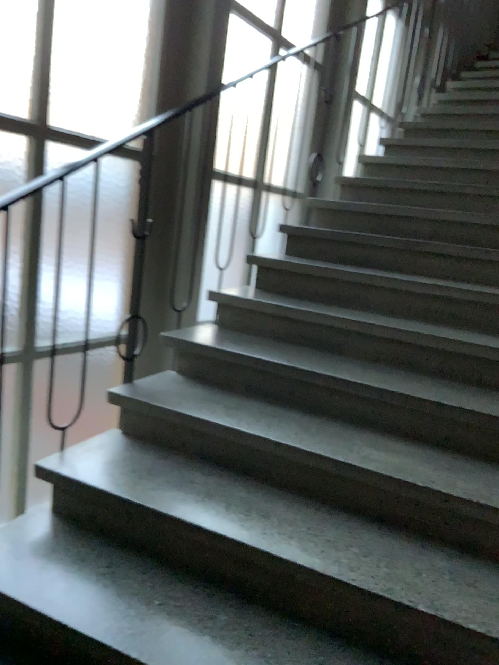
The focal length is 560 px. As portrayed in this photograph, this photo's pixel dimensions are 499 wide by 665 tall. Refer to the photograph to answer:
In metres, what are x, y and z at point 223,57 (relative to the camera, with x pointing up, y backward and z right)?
(1.24, -2.59, -0.12)

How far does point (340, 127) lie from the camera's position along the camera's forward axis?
389 cm

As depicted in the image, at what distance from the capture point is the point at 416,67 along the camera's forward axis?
4426mm

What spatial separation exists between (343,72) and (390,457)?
310cm

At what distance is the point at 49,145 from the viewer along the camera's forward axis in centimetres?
206

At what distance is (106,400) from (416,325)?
4.04 feet

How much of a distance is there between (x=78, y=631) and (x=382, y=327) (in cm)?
145

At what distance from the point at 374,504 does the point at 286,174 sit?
2626 millimetres

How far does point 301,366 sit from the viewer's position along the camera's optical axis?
1968 mm

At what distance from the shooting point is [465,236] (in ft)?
8.85

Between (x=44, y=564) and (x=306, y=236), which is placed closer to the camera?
(x=44, y=564)

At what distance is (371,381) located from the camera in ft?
6.25

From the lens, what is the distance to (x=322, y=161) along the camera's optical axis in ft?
11.6

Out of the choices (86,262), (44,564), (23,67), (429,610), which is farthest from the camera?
(23,67)

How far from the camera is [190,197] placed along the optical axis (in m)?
2.71

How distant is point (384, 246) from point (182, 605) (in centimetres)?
200

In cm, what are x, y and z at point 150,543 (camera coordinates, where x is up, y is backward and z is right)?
(-61, -158, -28)

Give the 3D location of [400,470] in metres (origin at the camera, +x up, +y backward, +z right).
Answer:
(-0.41, -1.57, 0.43)

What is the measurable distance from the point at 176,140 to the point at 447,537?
2065 millimetres

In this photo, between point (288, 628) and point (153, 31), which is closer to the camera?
point (288, 628)

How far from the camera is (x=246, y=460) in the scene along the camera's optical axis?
1.78m

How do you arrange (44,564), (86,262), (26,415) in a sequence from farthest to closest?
(86,262) > (26,415) > (44,564)

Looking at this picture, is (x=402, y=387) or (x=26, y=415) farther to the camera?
(x=402, y=387)
